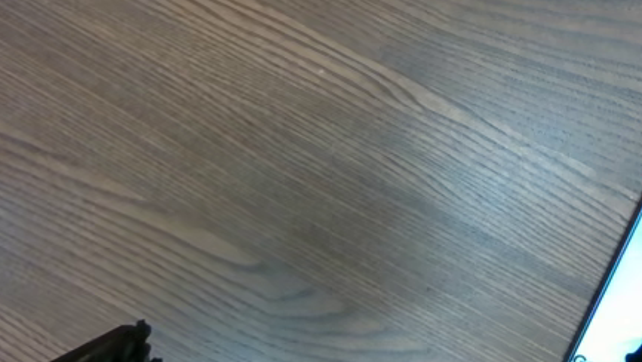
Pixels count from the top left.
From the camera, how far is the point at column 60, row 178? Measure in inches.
14.8

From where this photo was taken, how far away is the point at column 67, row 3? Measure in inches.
14.7

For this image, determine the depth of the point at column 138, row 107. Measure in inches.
14.3

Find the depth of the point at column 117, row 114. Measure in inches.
14.5

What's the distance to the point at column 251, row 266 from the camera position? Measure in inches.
13.9

